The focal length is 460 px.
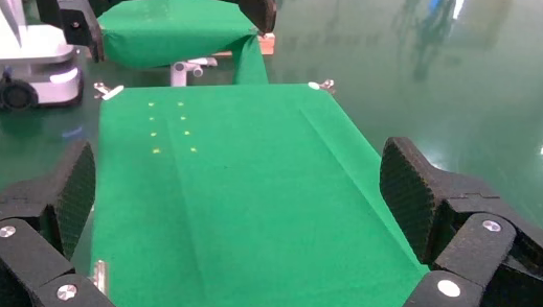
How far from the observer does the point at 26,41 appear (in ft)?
6.272

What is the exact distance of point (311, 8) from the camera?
337.5 centimetres

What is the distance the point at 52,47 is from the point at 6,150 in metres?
0.537

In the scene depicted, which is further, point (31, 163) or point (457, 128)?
point (457, 128)

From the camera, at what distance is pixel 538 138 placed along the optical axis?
2209 mm

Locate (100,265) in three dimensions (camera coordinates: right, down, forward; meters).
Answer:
(-0.252, 0.167, 0.658)

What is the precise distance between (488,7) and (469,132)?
1.826 m

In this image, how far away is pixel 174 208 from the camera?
78.0 cm

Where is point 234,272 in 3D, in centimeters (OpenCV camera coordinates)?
(-5.6, 17.6, 68.8)

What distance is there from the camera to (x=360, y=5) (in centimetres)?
347.4

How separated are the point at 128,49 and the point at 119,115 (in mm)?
517

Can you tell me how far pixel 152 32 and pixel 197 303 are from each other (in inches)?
40.55

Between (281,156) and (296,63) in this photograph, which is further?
(296,63)

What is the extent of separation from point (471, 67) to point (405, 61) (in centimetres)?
36.1

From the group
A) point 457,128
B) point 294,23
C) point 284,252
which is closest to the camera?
point 284,252

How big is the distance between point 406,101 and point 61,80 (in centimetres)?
167.4

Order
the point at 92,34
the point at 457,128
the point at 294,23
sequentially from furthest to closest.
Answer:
the point at 294,23, the point at 457,128, the point at 92,34

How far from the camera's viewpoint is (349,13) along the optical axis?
11.015 feet

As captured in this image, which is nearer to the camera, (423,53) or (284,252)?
(284,252)

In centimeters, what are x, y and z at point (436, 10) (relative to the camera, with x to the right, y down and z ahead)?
(119.9, -105.1, 346.3)

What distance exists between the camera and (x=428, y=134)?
2173mm

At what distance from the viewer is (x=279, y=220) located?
0.785 meters

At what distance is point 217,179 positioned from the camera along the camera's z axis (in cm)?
85.6
